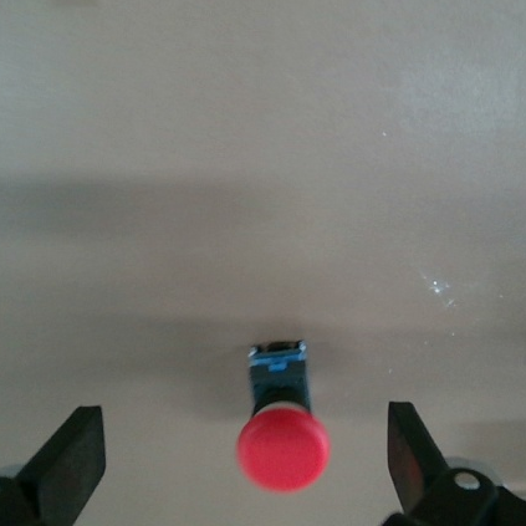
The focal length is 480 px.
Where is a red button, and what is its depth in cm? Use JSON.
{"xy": [284, 444], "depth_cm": 19.8}
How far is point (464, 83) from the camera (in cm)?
24.1
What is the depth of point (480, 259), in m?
0.259
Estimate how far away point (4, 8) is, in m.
0.232
